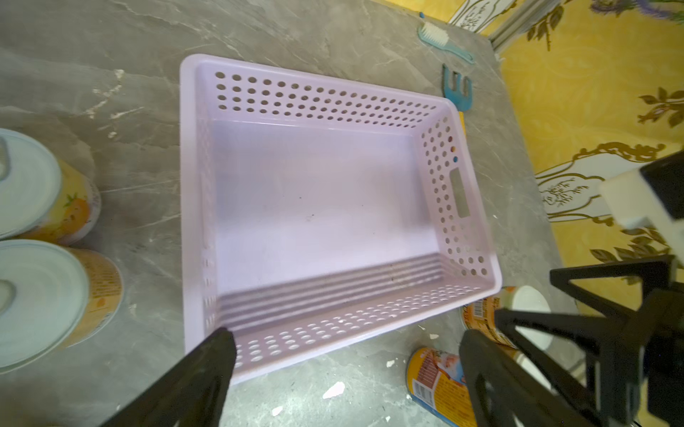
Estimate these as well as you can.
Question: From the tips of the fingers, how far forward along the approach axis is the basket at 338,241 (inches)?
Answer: ~7.8 inches.

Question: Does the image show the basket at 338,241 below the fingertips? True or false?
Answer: False.

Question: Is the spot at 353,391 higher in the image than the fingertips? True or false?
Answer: False.

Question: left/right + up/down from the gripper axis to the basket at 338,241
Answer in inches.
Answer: 0.2 inches to the left, 3.5 inches down.

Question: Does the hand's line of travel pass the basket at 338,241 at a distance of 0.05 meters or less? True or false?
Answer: False.

